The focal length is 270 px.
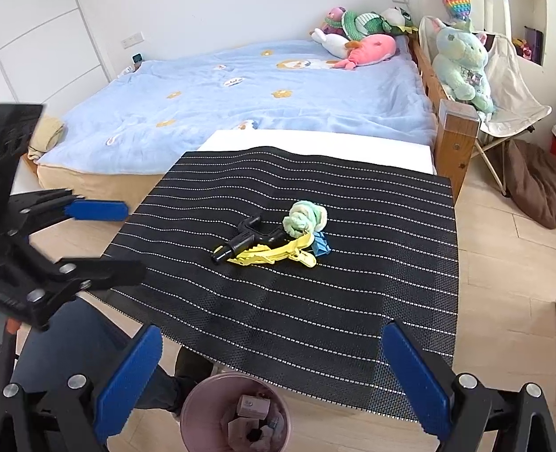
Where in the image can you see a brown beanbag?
(536, 183)

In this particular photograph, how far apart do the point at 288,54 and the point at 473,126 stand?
1.153 m

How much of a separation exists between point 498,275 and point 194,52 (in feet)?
6.772

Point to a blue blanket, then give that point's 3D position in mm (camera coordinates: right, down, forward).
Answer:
(270, 90), at (-21, -455, 837)

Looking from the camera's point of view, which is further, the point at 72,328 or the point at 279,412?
the point at 279,412

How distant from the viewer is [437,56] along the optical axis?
0.826m

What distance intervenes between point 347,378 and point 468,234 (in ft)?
2.905

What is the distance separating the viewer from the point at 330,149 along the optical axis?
0.395m

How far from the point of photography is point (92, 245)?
1089mm

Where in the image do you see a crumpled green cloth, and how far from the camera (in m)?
[306,219], 0.262 m

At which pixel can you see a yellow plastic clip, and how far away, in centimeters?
(270, 257), 26.0 centimeters

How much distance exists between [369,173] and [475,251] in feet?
2.320

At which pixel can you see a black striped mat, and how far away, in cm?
(337,308), 22.7 cm

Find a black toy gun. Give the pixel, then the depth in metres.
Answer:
[248,237], 0.271 metres

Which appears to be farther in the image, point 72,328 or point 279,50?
point 279,50

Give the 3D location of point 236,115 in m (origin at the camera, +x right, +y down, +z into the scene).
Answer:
(-0.111, -0.304, 0.697)

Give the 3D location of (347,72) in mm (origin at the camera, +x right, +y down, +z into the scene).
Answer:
(260, -575, 884)

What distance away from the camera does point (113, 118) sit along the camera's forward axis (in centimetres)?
103.9

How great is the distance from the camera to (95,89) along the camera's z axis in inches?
69.21

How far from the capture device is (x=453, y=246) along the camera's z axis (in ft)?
0.812

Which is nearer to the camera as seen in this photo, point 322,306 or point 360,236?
point 322,306

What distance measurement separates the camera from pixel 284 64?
3.464 feet

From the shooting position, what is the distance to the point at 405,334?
0.303ft
